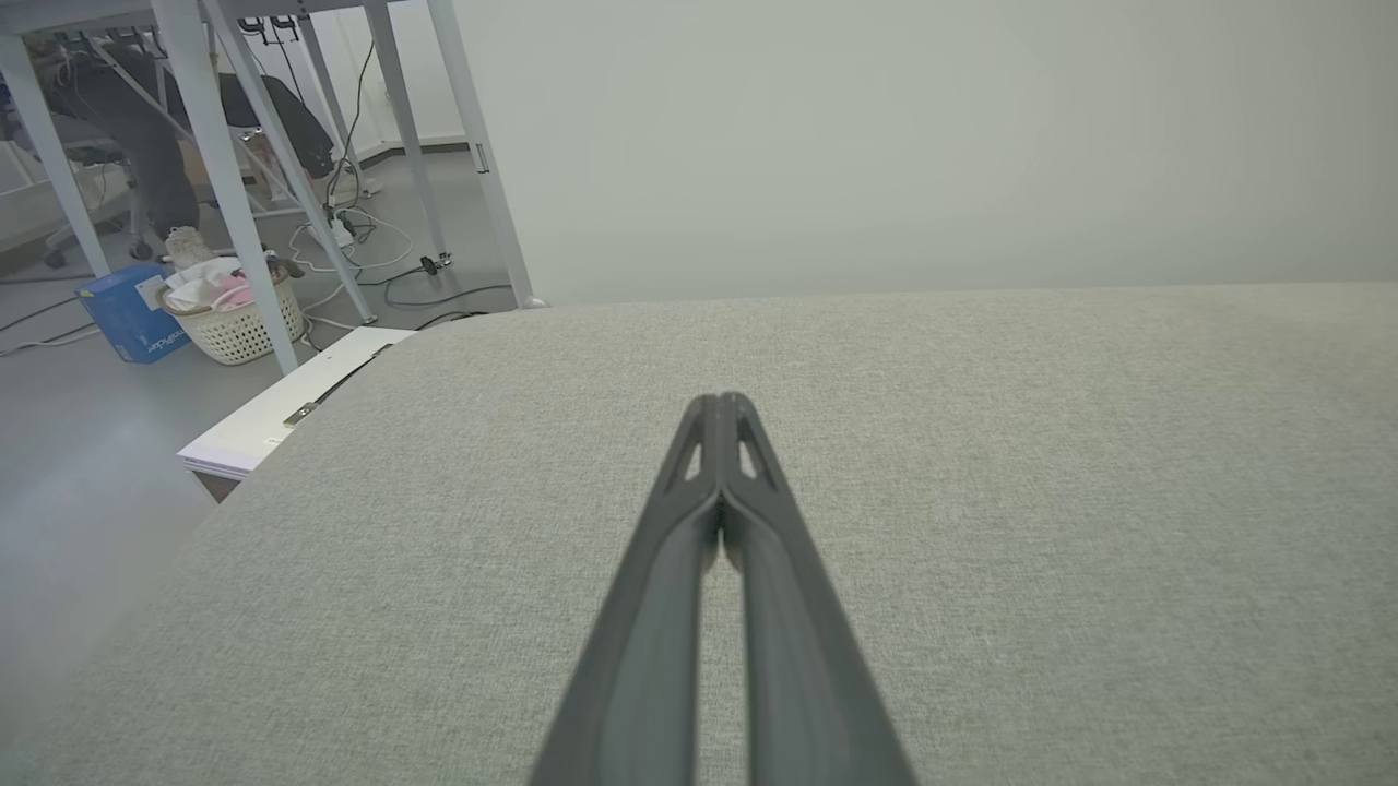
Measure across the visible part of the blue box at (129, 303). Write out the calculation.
Real size: about 22.7 cm
Edges: (114, 273), (157, 359)
Size in the image = sqrt((157 - 114)^2 + (359 - 273)^2) = 96 px
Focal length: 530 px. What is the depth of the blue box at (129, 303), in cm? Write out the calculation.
Distance = focal length * real size / size in the image = 530 * 22.7 / 96 = 125.3 cm
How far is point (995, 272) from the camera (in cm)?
65.2
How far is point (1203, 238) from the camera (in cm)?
59.4
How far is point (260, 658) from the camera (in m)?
0.23
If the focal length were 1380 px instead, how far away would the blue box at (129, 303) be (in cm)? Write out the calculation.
Distance = focal length * real size / size in the image = 1380 * 22.7 / 96 = 326.3 cm
